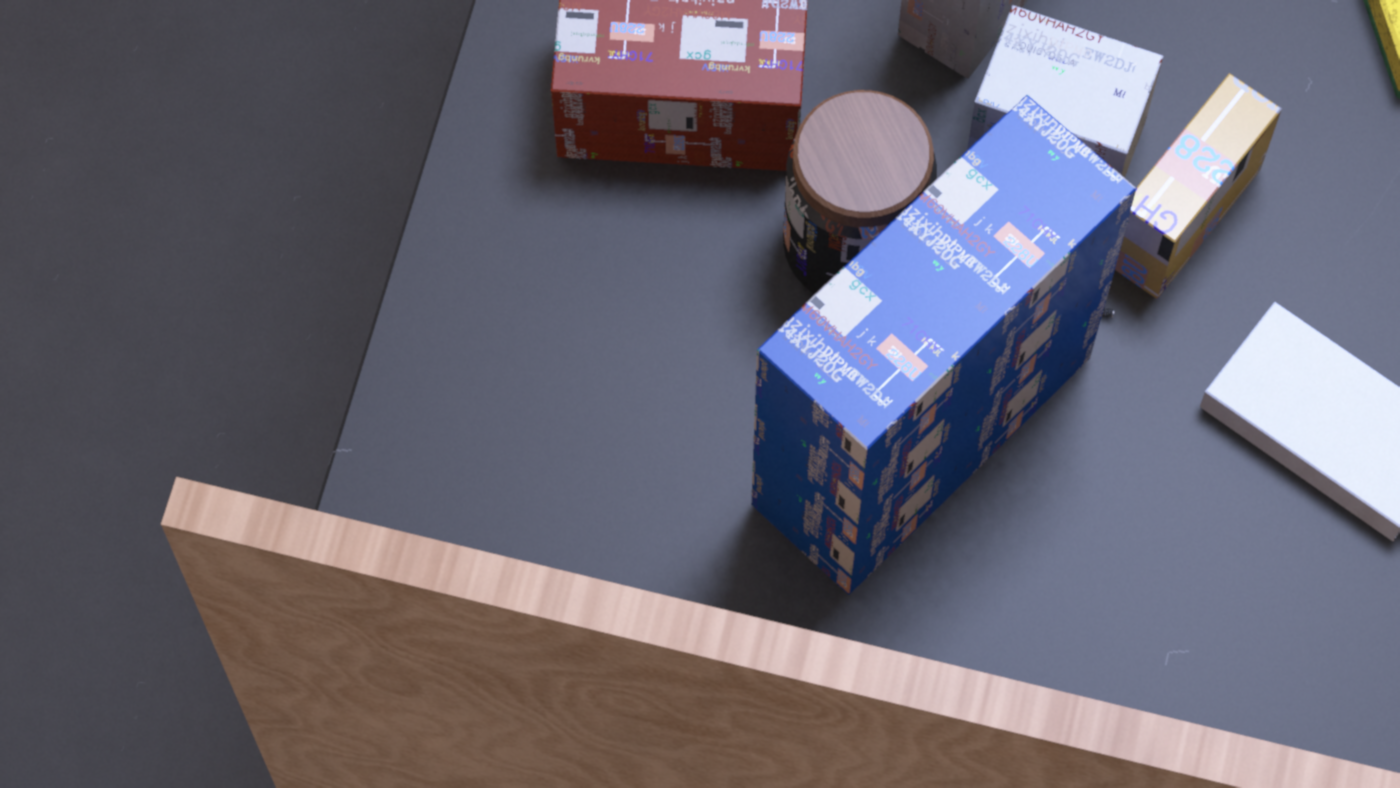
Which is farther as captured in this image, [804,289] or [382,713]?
[804,289]

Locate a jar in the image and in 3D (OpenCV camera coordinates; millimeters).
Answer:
(851, 179), at (66, -94, 1565)

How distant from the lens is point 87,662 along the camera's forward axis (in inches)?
95.33

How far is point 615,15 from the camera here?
5.343ft

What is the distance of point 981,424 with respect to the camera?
156.2 centimetres

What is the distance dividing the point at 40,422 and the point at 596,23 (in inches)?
38.15

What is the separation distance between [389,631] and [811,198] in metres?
0.28

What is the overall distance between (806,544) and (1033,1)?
30.2cm

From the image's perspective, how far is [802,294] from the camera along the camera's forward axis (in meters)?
1.66

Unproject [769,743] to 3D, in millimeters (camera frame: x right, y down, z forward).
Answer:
(28, 142, 1446)

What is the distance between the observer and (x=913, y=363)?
1.44 m

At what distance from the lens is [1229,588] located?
1606 mm

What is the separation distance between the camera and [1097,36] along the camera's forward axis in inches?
64.00

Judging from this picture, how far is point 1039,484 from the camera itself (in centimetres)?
162.4

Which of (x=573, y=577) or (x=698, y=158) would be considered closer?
(x=573, y=577)

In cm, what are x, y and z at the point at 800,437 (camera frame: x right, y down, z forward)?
(4.2, 1.8, 148.4)

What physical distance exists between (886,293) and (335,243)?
1.13m
